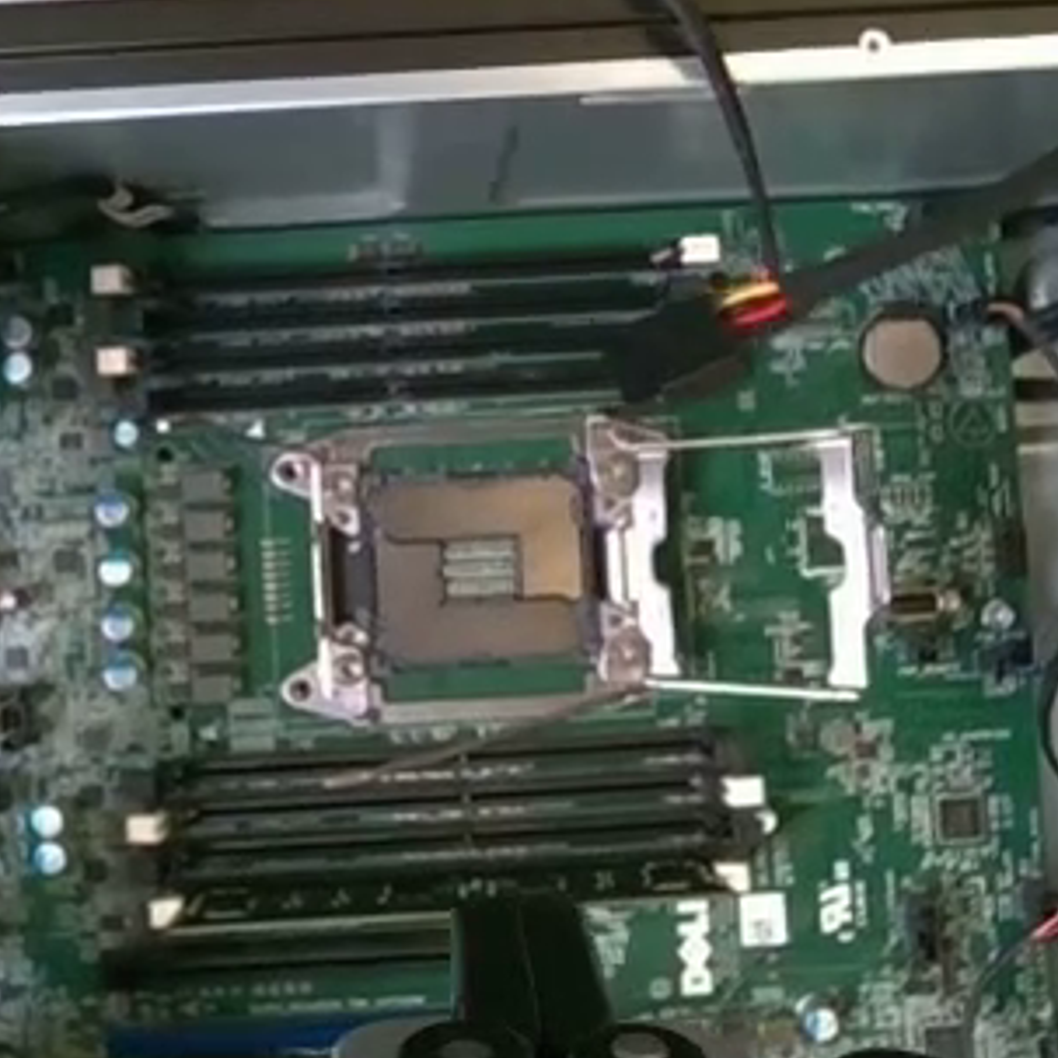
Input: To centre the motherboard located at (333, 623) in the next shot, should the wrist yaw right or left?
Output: left
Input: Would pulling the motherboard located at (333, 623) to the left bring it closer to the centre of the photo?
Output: no
